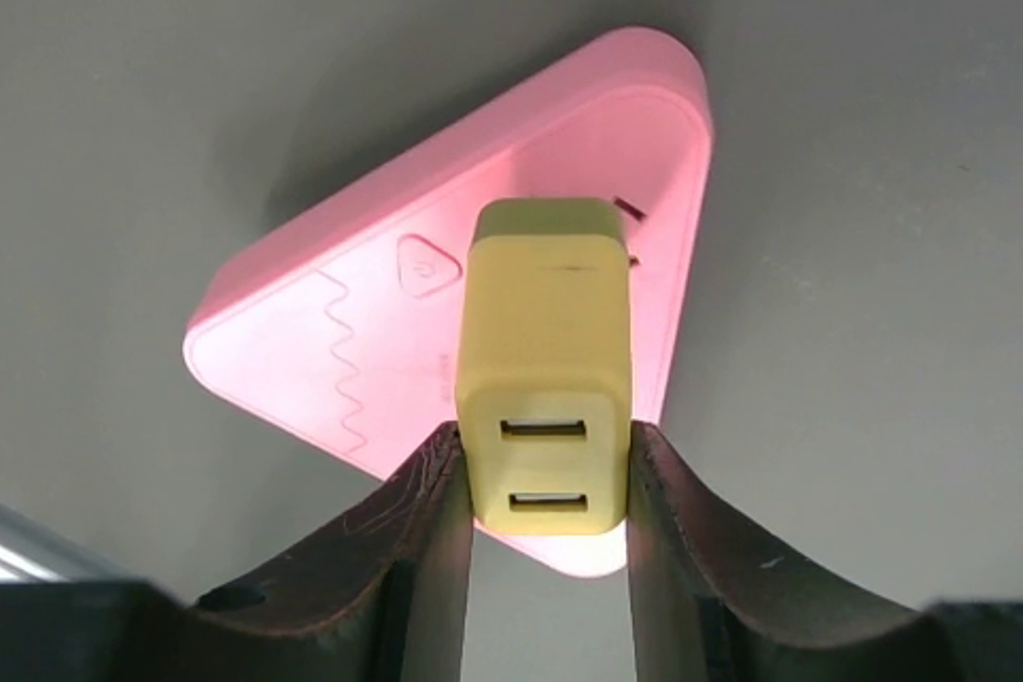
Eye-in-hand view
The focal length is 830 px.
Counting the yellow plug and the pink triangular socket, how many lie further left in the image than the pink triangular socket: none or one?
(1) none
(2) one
(1) none

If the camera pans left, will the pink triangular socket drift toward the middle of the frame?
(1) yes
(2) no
(1) yes

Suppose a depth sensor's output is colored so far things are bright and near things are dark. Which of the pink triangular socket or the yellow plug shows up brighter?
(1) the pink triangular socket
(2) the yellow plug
(1) the pink triangular socket

